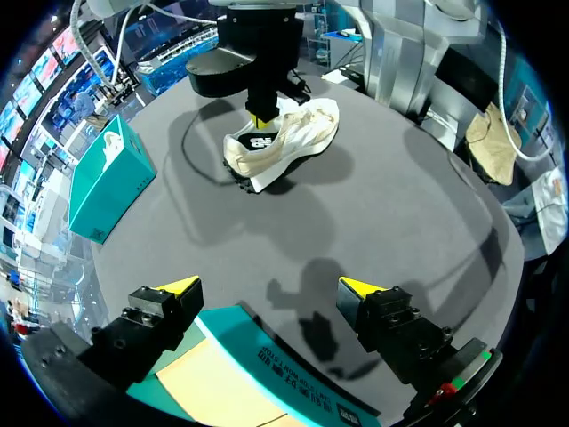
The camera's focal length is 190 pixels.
Q1. Estimate the real-world distance between the spot at 338,262 and the sneaker at 285,143. Report lengths in mm. No need to be exact. Number only.
A1. 219

Q2. Roughly how far is the spot at 410,170 from the spot at 327,103 in the actual scene? Report lengths in mm. No need to be exact. Number only.
A2. 234

Q3. Please determine whether the spot at 119,244 is closer to the camera than the sneaker at 285,143. (yes/no)
A3. No.

Q4. Estimate the camera's range to the spot at 131,188. Report lengths in mm. No need to be exact. Number only.
A4. 391

Q5. If you measured from the camera, would the spot at 282,347 or the spot at 410,170 be closer?
A5. spot at 282,347

Q6. Straight-line distance, the spot at 282,347 to the spot at 119,244? Report lengths in mm. No need to be exact. Number only.
A6. 480

Q7. For this image, determine the depth of the spot at 327,103. Report lengths in mm. No need to be exact. Number only.
A7. 354

